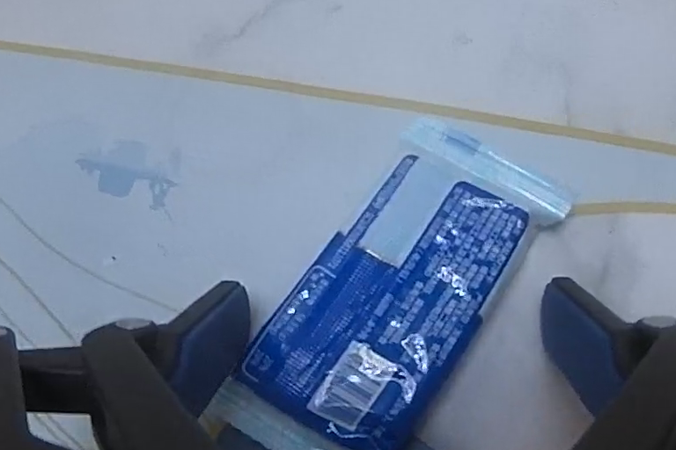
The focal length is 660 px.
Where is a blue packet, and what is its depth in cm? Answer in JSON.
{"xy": [336, 383], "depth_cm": 14.0}
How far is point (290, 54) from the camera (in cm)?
21.0
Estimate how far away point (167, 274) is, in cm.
16.9
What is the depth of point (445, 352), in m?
0.145
